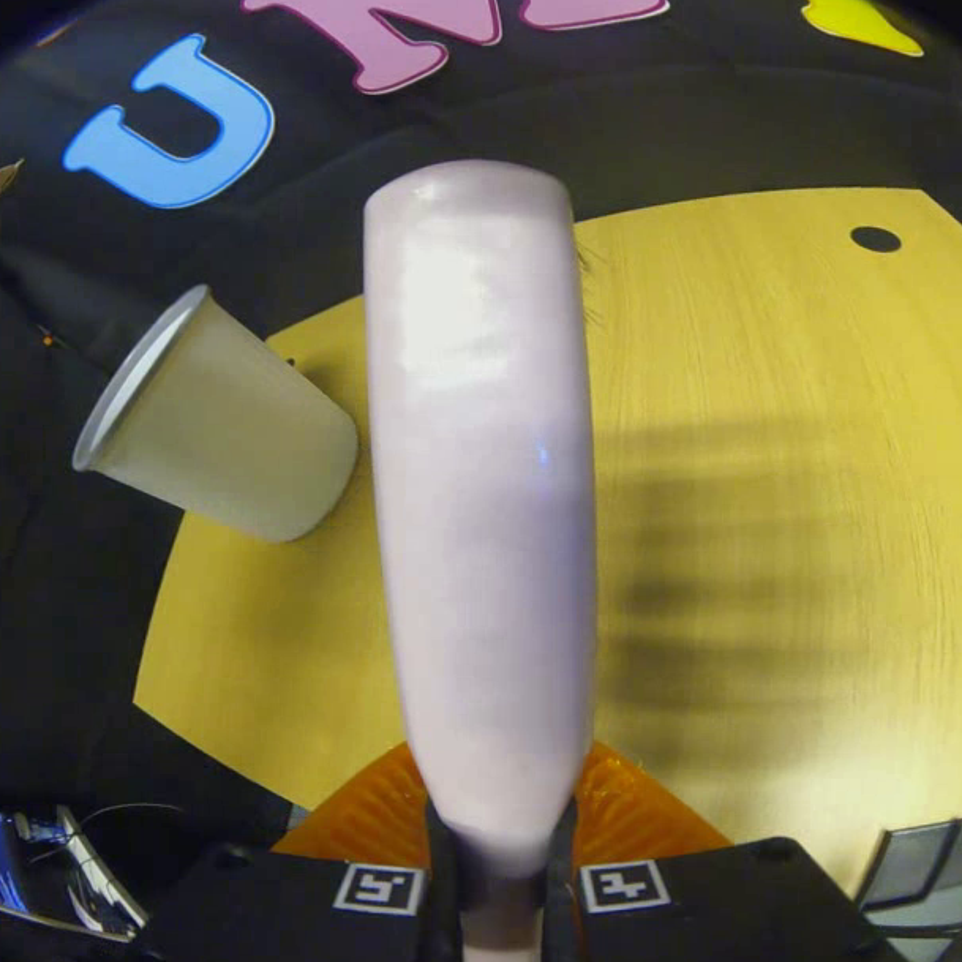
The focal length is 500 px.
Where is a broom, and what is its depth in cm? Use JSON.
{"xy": [482, 484], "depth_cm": 7.6}
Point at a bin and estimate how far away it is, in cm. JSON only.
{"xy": [212, 419], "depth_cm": 37.2}
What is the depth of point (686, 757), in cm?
23.8
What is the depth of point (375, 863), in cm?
6.8
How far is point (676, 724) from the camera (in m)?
0.250
